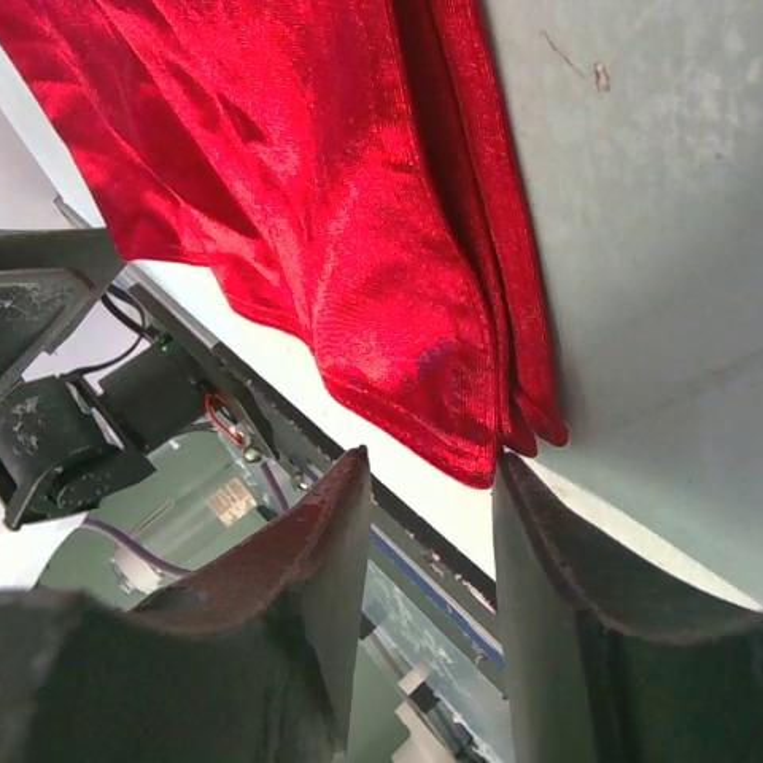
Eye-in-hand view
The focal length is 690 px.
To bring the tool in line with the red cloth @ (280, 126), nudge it left.
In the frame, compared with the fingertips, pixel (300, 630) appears lower.
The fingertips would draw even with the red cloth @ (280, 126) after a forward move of 4.6 centimetres.
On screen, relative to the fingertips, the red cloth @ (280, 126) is higher.
